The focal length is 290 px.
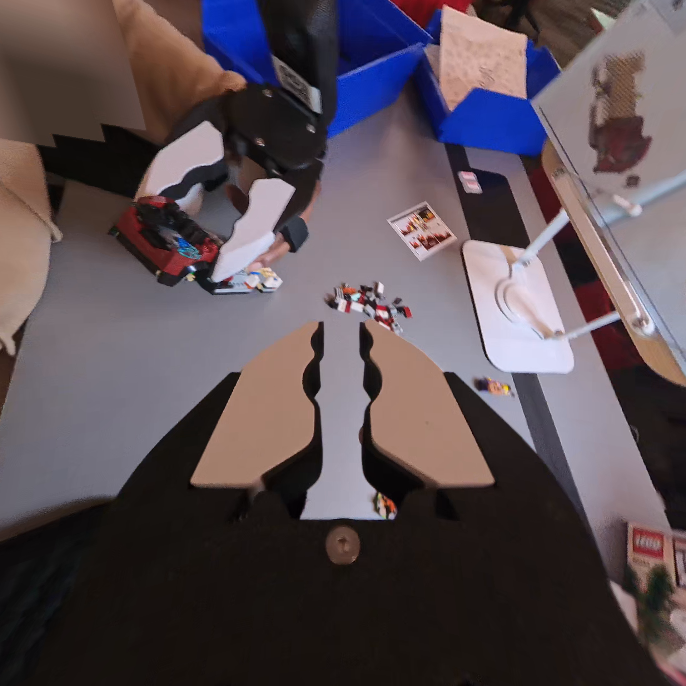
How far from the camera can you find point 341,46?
55.9 centimetres

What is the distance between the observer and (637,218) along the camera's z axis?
278mm

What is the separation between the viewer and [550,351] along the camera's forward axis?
0.447 m

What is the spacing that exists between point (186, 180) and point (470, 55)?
2.179 ft

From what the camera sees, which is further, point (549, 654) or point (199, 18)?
point (199, 18)

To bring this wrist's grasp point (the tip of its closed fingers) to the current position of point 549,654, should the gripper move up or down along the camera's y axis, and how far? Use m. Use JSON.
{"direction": "down", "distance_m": 0.050}

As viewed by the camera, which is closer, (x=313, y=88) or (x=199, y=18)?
(x=313, y=88)

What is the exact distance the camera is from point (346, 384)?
0.340 meters

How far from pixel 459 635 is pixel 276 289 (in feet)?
1.135

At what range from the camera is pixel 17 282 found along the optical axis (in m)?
0.248

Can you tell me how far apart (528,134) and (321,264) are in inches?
21.32

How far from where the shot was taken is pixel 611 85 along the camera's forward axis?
29.0 centimetres

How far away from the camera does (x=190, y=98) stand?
29.4 centimetres

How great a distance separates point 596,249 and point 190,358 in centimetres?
44.2

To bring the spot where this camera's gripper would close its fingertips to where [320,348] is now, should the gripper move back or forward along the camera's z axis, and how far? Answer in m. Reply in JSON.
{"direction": "back", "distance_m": 0.024}

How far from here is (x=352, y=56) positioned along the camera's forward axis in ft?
1.838

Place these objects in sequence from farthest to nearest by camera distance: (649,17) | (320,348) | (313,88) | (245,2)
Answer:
(245,2), (649,17), (313,88), (320,348)

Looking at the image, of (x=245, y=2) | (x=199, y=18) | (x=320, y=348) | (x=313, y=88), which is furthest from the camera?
(x=199, y=18)

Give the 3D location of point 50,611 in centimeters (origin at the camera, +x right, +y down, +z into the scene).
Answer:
(-20.4, 18.7, 20.0)

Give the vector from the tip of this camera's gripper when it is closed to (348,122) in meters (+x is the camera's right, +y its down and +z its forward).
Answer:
(0.009, -0.360, 0.336)

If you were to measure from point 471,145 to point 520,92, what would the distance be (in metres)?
0.142

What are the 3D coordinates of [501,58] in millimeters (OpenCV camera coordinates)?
(315, -565, 572)

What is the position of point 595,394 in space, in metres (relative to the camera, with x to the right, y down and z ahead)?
(0.391, 0.080, 0.447)

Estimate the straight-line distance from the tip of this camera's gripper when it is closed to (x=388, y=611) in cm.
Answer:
11.3

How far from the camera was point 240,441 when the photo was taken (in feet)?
0.236

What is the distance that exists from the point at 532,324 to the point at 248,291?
1.376ft
